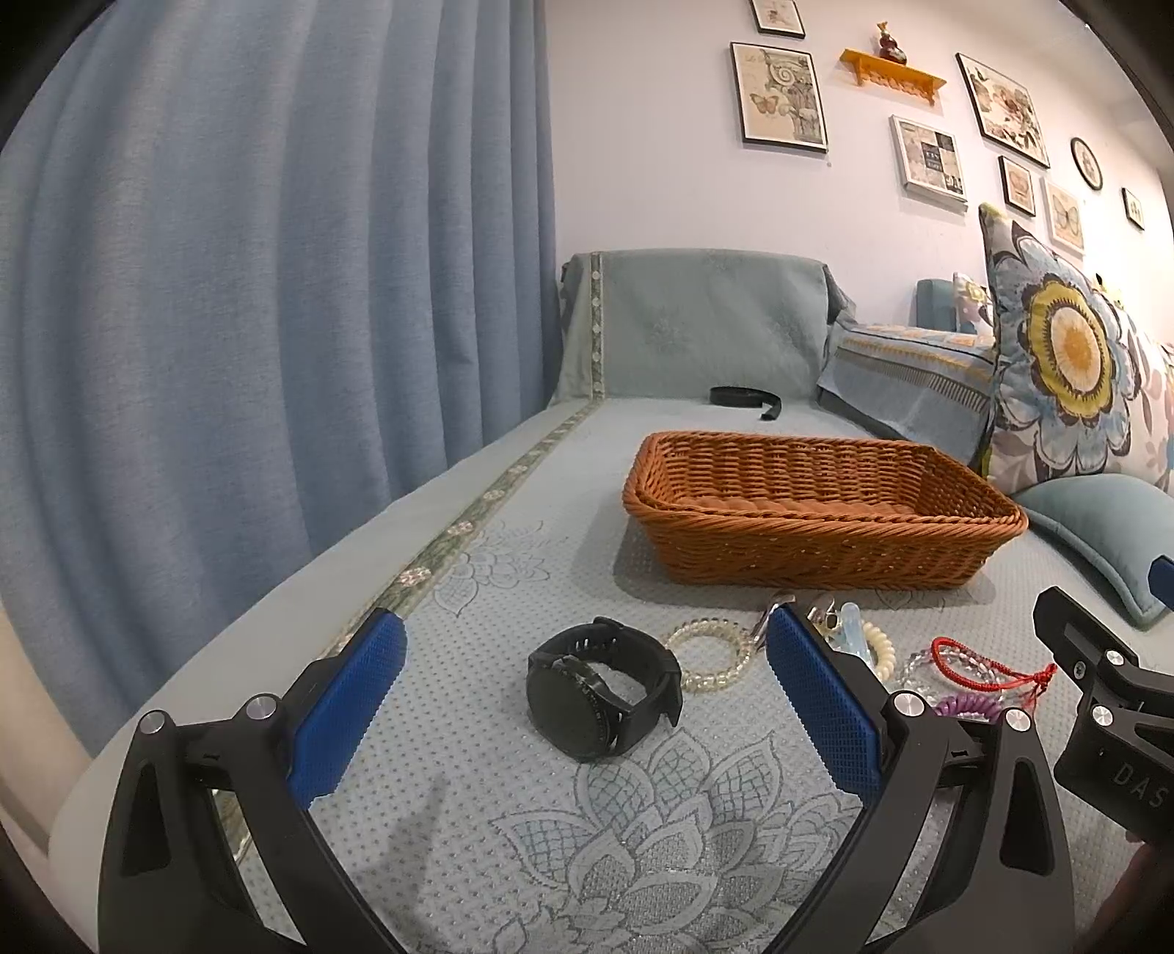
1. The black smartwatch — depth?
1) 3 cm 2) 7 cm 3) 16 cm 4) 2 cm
3) 16 cm
